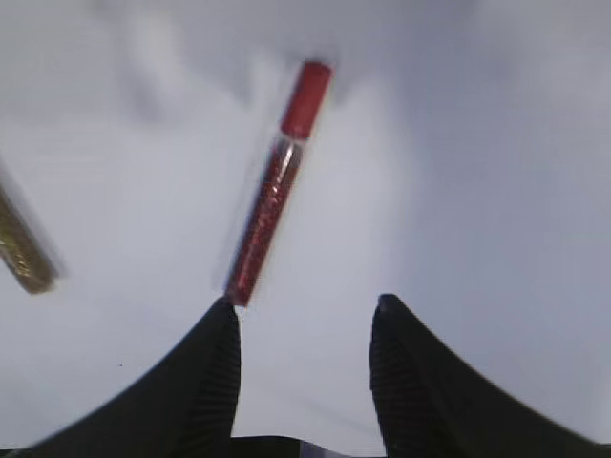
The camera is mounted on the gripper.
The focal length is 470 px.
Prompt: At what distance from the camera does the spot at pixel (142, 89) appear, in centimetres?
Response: About 20.8 cm

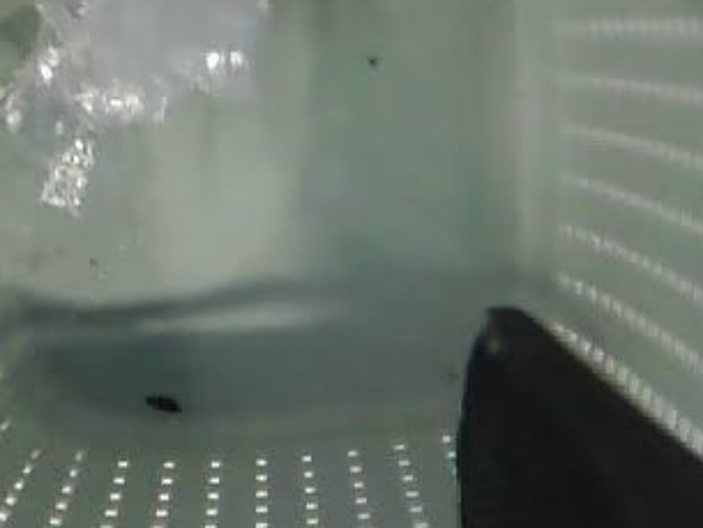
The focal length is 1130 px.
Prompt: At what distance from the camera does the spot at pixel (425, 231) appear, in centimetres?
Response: About 25.1 cm

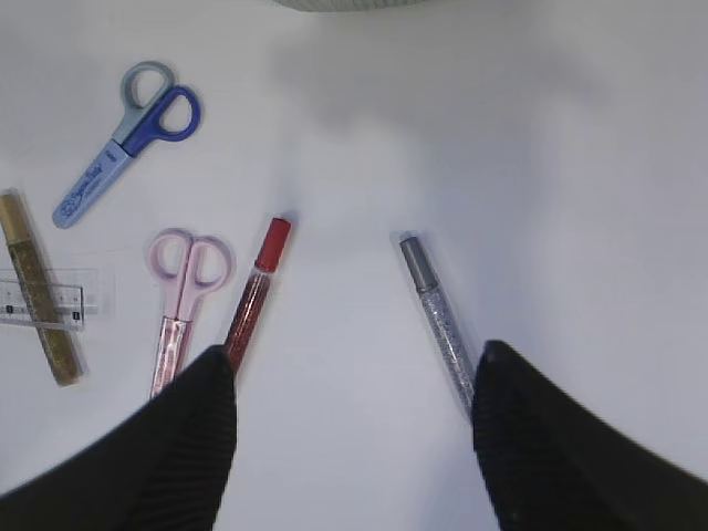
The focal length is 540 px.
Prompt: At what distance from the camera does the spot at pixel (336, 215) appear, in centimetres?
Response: About 33.6 cm

